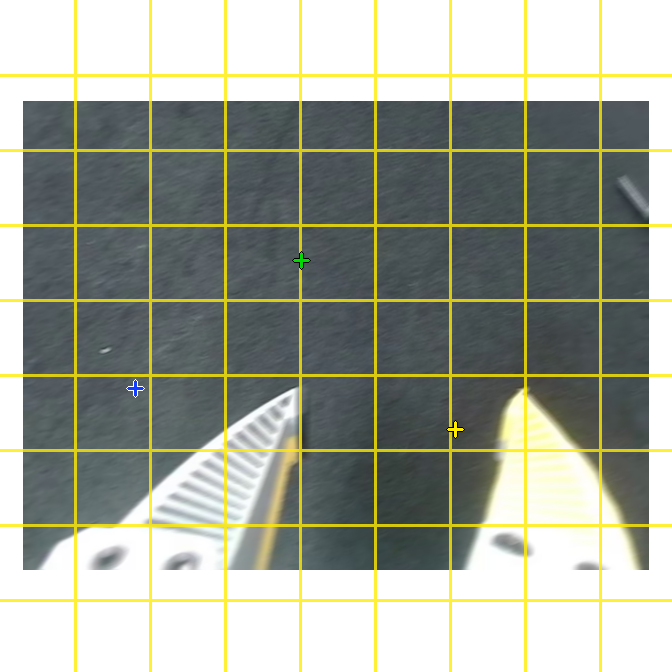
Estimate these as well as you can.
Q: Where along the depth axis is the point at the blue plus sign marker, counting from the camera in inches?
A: Approximately 7.7in.
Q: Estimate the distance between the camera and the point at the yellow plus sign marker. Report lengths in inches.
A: Approximately 7.7in.
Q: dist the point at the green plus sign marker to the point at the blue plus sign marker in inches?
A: Approximately 3.9in.
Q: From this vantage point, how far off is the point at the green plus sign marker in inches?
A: Approximately 9.0in.
